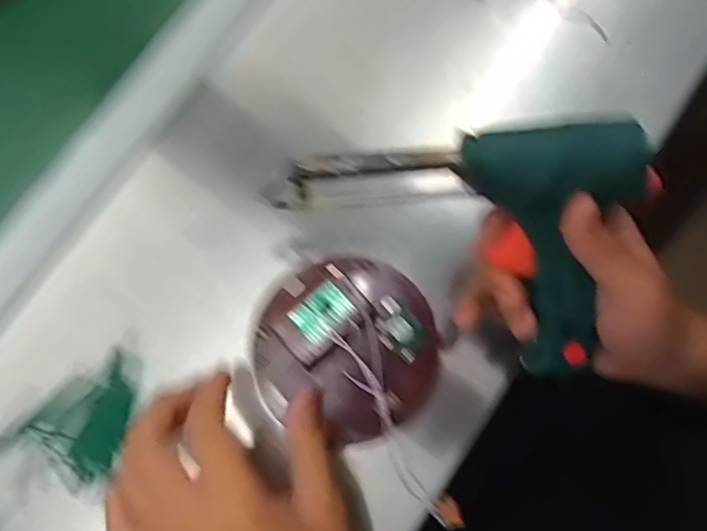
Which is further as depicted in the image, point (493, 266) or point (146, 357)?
point (146, 357)

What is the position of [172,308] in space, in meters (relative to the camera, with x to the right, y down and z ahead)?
(-0.124, 0.029, 0.401)

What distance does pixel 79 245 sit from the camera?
16.23 inches

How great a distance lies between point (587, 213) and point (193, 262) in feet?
0.846

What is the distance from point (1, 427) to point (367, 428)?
0.237m

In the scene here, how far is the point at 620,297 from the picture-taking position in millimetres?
292

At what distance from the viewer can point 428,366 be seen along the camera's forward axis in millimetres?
381

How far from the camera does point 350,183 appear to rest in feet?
0.959

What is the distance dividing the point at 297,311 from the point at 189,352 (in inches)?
3.21

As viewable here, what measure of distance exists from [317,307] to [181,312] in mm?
98

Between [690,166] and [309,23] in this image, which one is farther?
[690,166]

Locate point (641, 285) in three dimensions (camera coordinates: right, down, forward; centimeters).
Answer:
(14.0, 1.0, 28.5)

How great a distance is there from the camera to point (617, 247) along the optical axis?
0.286 m

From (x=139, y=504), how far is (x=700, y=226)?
1.179 metres

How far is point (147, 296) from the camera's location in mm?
403

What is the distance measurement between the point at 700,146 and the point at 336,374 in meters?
0.942

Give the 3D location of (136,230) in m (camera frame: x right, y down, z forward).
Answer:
(-0.152, -0.024, 0.410)

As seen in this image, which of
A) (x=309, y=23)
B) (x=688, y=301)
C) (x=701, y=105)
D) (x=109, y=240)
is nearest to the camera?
(x=109, y=240)

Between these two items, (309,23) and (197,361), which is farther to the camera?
(309,23)

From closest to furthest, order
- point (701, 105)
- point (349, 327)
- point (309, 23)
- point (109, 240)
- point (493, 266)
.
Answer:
point (493, 266), point (349, 327), point (109, 240), point (309, 23), point (701, 105)

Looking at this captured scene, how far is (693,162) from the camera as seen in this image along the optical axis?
3.472 feet

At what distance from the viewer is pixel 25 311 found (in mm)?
403

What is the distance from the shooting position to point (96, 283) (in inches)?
15.99
